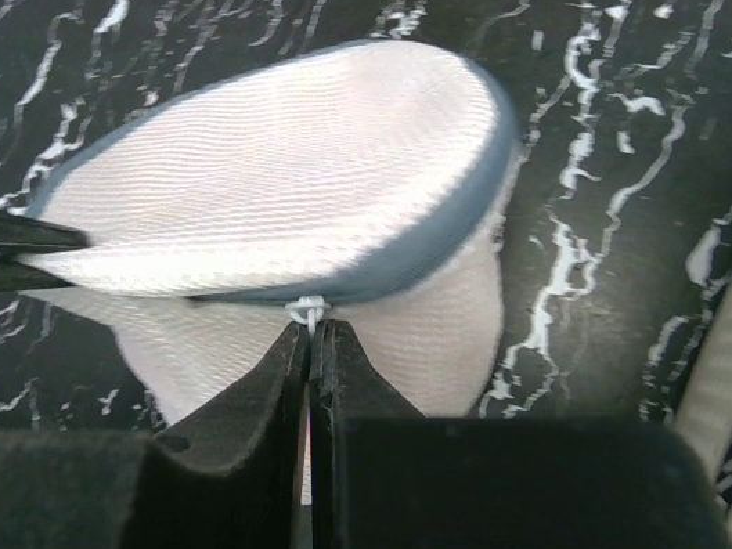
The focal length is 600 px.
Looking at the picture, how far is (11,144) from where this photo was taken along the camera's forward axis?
388 millimetres

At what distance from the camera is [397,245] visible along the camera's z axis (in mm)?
141

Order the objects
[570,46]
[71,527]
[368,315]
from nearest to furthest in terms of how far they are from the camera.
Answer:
[71,527]
[368,315]
[570,46]

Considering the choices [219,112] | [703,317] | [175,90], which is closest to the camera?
[219,112]

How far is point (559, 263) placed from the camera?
290 millimetres

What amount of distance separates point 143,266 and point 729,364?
19.6 centimetres

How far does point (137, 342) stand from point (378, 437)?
157 millimetres

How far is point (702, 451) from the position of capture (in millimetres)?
205

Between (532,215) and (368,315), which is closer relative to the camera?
(368,315)

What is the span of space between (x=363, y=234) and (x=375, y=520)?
0.11 metres

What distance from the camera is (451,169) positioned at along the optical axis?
0.494ft

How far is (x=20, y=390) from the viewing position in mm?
364

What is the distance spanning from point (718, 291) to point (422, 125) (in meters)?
0.18

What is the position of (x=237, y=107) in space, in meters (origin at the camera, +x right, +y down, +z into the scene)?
(-0.045, -0.058, 0.205)

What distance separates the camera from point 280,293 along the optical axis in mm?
144

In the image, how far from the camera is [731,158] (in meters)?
0.28

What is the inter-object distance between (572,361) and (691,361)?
0.165 ft

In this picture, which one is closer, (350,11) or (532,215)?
(532,215)

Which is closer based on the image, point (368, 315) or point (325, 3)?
point (368, 315)

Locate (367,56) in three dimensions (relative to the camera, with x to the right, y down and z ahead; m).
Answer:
(0.000, -0.076, 0.207)

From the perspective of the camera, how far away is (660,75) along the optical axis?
287 mm

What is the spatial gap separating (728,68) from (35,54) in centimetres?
41.0

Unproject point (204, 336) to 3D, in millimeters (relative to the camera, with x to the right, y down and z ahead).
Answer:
(-45, 17, 165)
